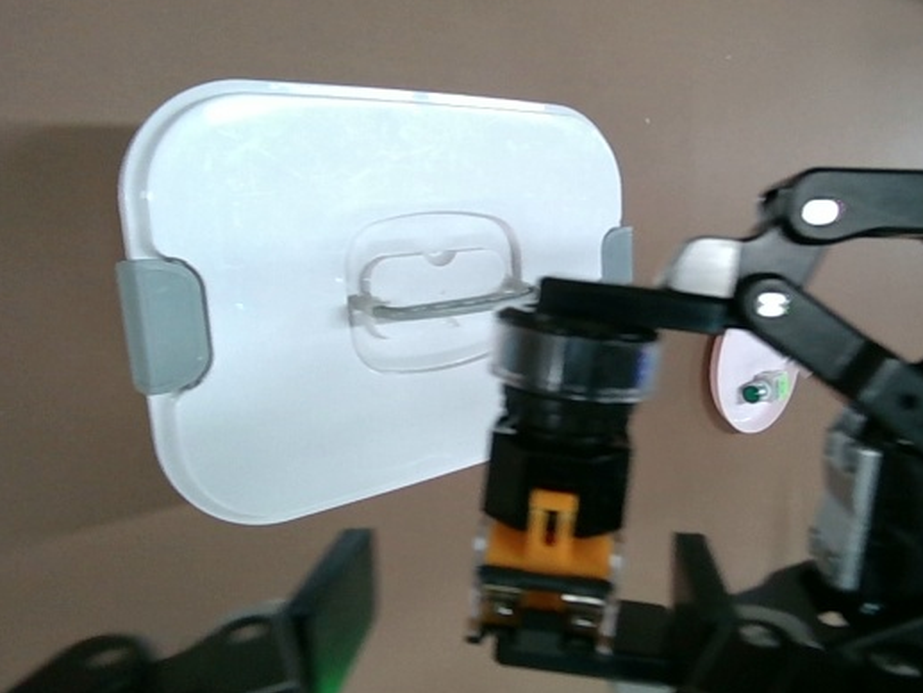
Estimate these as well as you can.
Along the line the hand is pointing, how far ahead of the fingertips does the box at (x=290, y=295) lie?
Approximately 212 mm.
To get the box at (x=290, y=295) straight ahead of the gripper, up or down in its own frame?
Up.
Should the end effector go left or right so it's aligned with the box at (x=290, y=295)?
Left.
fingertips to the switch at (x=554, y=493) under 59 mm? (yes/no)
Yes.
